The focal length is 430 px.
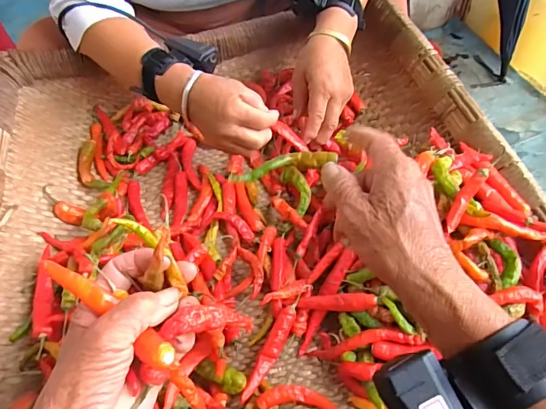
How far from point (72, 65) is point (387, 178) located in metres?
0.506

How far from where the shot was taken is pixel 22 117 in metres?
0.575

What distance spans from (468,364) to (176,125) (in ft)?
1.770

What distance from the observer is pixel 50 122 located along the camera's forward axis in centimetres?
60.9

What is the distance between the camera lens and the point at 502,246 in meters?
0.399

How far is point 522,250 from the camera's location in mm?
447

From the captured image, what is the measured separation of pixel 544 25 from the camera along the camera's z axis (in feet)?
3.750

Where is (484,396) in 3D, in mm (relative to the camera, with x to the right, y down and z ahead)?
(112, 102, 229)

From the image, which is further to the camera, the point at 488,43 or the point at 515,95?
the point at 488,43

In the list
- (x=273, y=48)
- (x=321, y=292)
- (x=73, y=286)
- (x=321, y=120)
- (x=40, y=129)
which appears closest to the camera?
(x=73, y=286)

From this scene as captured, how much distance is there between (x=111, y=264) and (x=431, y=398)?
0.214 meters

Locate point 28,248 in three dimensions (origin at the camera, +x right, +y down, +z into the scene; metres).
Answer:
(-0.279, 0.051, 0.491)

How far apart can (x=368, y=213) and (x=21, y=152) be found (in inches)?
18.59

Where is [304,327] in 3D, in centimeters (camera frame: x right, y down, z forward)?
(3.2, 12.6, 44.1)

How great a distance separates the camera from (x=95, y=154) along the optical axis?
614 mm

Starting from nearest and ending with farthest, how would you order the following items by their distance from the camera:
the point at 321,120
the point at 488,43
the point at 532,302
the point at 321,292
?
the point at 532,302 < the point at 321,292 < the point at 321,120 < the point at 488,43

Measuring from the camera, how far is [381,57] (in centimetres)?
62.2

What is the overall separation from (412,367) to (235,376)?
21.9cm

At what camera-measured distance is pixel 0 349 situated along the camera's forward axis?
41.4 centimetres

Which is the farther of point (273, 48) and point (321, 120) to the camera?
point (273, 48)

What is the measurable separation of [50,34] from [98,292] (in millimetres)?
478

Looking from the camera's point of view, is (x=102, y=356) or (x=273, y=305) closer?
(x=102, y=356)

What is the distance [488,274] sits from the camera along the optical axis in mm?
385
